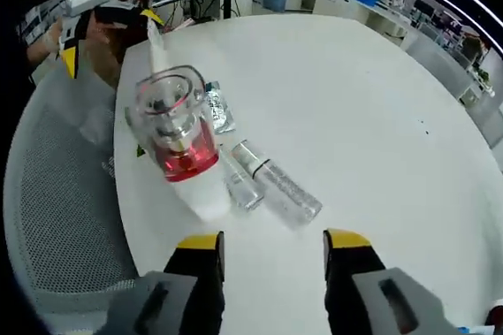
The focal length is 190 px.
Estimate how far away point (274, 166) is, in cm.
21.1
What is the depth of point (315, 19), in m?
0.663
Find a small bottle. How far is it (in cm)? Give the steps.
Pixel: (289, 198)
Edge pixels: (265, 192), (283, 171)
Size in the image = sqrt((283 - 265)^2 + (192 - 171)^2) = 28 px
True size: about 3.1 cm
Depth = focal length * true size / size in the image = 190 * 3.1 / 28 = 21.0 cm
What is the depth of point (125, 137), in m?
0.232
